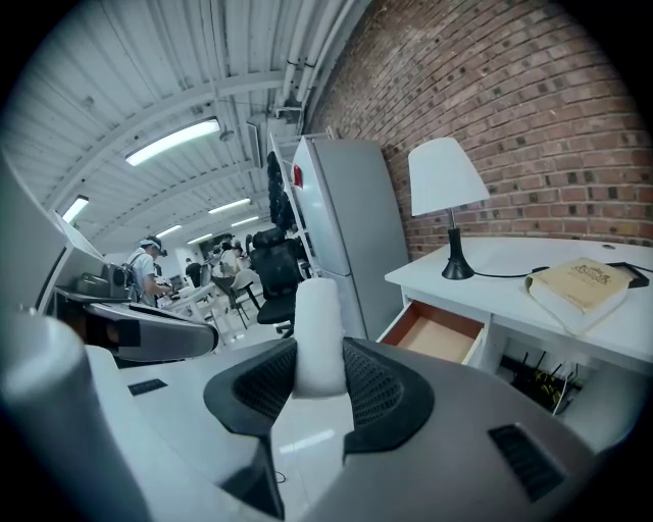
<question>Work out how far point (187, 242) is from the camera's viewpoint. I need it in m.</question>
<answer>About 3.465 m.</answer>
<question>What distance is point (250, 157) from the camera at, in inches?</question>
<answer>About 100.4 in.</answer>
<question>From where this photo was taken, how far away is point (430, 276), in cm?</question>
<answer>About 43.5 cm.</answer>
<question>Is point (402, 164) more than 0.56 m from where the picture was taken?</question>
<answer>Yep.</answer>
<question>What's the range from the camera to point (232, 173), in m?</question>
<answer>About 2.563 m.</answer>
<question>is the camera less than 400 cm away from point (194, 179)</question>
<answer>Yep.</answer>
